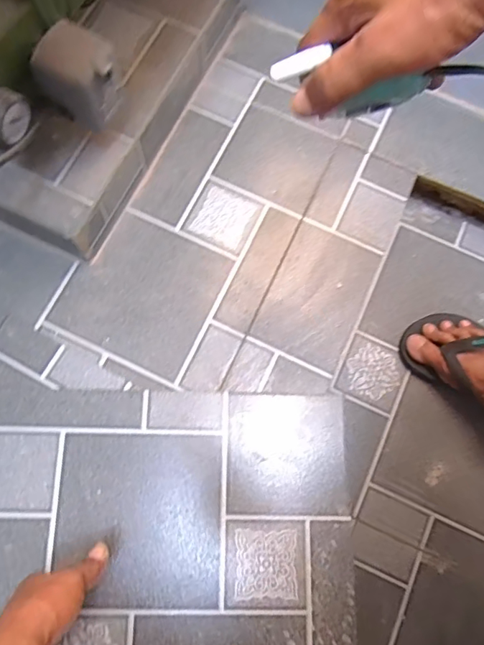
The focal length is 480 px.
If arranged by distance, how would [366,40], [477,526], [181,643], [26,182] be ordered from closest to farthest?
[366,40] → [181,643] → [26,182] → [477,526]

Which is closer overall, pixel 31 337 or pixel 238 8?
pixel 31 337

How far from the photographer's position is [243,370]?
2.092 ft

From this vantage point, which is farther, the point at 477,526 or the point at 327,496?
the point at 477,526

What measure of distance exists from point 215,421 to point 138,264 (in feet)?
0.793

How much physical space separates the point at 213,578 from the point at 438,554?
323mm

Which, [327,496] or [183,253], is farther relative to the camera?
[183,253]

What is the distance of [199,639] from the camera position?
53.7 cm

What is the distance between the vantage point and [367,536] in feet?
2.181

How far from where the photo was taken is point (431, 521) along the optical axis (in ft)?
2.205

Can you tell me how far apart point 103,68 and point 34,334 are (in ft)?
1.099

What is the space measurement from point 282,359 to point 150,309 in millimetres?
191

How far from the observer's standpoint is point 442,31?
247mm

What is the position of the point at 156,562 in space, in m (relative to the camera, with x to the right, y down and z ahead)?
(-0.099, 0.277, 0.556)

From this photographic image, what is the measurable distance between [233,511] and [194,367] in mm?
184

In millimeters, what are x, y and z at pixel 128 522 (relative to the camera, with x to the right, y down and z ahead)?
(-133, 235, 566)

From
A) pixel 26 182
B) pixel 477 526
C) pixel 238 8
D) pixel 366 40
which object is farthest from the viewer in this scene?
pixel 238 8

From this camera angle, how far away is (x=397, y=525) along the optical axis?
670 mm

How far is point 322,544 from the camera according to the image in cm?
57.1

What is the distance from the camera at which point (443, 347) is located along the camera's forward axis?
27.07 inches

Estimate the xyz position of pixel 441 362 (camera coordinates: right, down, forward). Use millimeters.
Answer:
(281, 56, 678)

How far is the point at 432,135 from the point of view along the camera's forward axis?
75.1 cm

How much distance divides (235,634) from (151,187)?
1.918 feet
